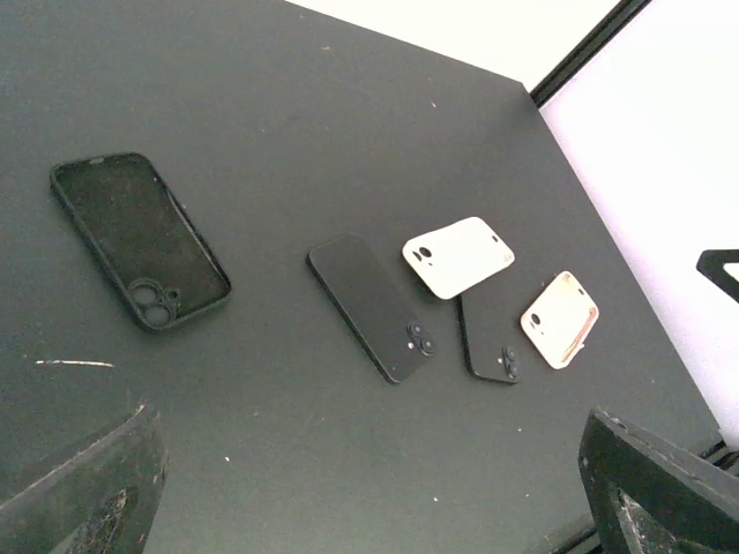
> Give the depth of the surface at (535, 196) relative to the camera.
69.5 cm.
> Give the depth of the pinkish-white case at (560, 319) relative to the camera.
56.9 cm.
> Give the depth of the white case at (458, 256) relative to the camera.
51.8 cm.
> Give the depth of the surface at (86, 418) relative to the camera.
27.4 cm.
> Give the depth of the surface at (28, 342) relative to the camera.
27.8 cm.
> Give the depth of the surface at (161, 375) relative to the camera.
30.7 cm.
